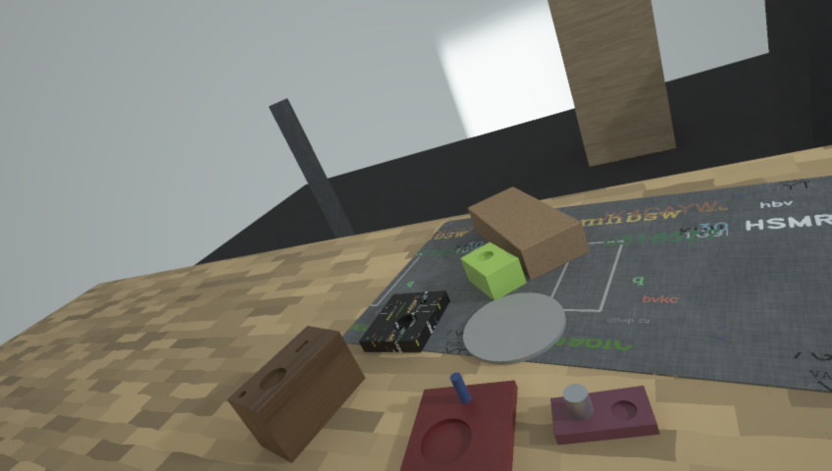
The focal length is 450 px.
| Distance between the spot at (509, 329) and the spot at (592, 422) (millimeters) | 129 |
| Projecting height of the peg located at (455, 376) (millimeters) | 24 |
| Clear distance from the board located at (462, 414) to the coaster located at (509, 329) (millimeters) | 25 |
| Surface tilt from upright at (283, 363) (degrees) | 87 |
